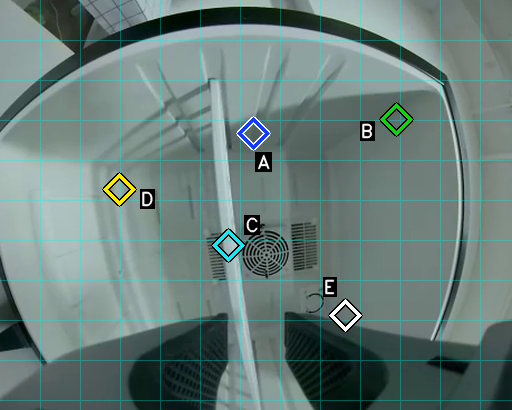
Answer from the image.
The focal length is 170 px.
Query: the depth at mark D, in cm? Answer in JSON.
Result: {"estimate_cm": 24.5}
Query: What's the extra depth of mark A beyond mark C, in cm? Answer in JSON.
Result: {"estimate_cm": 9.9}
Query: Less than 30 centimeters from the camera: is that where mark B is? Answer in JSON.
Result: {"estimate": true}
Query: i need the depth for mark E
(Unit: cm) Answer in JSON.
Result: {"estimate_cm": 24.4}
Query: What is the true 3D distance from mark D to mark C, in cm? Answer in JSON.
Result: {"estimate_cm": 26.0}
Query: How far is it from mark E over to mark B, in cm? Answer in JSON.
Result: {"estimate_cm": 31.0}
